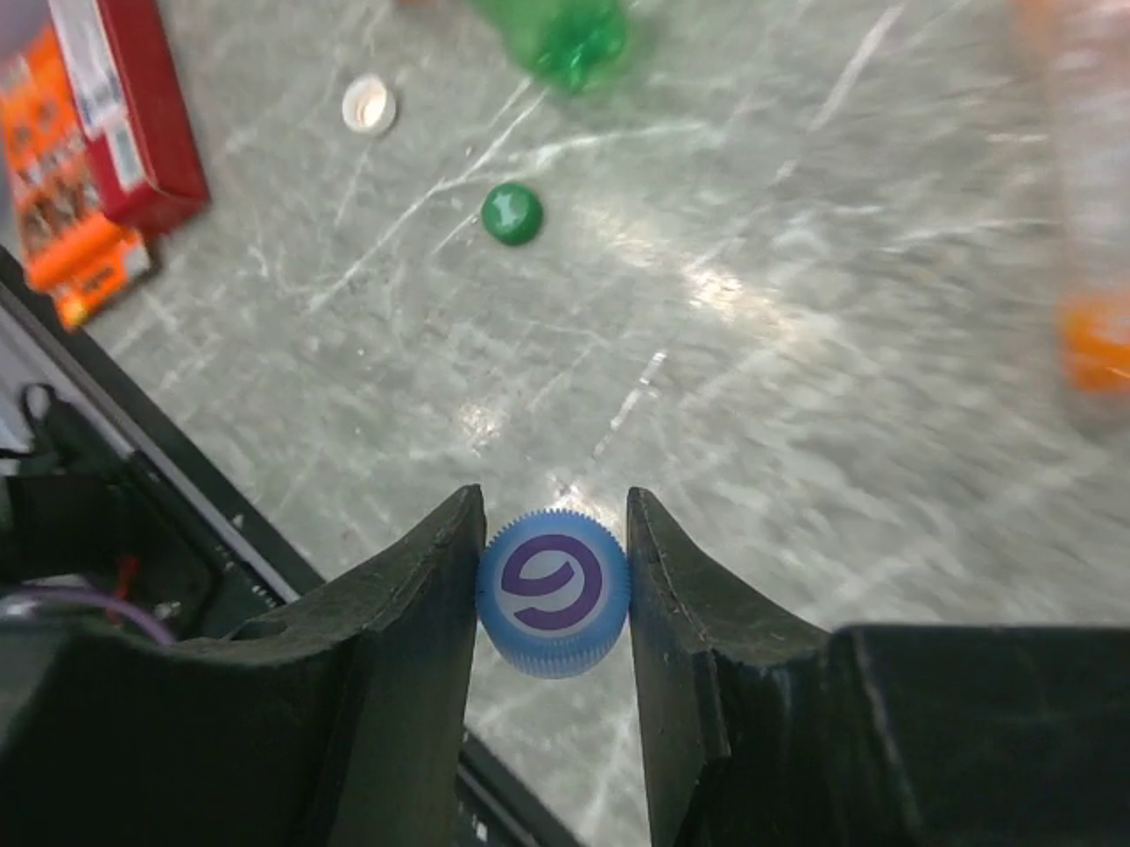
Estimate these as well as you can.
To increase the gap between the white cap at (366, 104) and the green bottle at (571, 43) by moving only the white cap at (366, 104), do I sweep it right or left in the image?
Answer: Left.
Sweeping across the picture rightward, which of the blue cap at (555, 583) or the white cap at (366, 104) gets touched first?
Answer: The white cap.
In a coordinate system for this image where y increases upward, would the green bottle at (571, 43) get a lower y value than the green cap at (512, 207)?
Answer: No.
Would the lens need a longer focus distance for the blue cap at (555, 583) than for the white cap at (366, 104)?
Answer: No.
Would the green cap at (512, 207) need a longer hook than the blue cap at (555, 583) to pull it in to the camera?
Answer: Yes.
